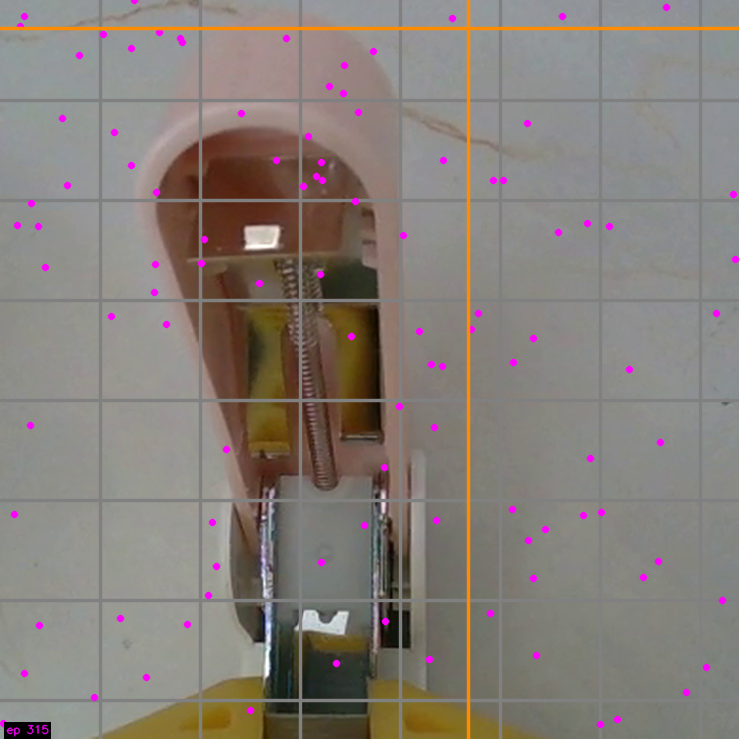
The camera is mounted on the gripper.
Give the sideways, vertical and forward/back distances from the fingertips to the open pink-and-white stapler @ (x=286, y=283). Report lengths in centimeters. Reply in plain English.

Reaching the open pink-and-white stapler @ (x=286, y=283) means the fingers travel 0.4 centimetres left, 5.5 centimetres up and 0.1 centimetres back.

